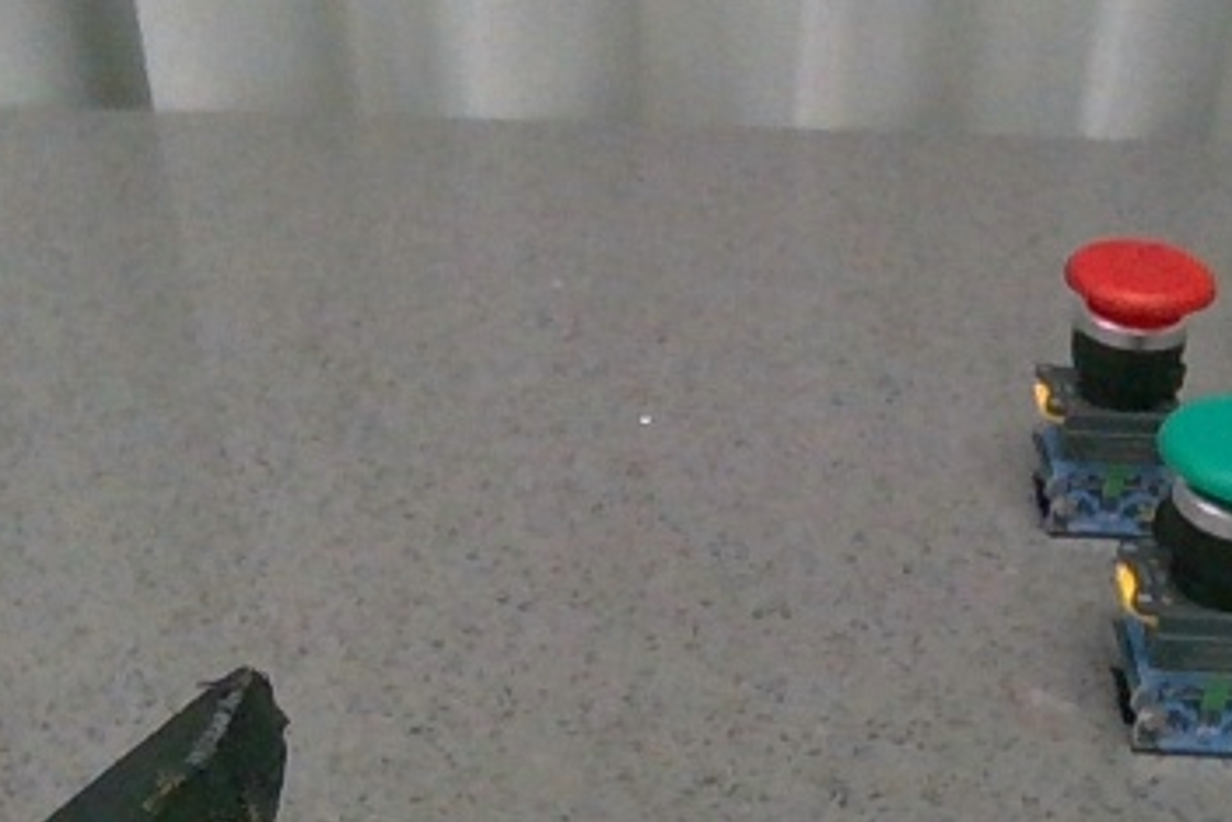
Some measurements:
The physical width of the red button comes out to 3.5 centimeters.
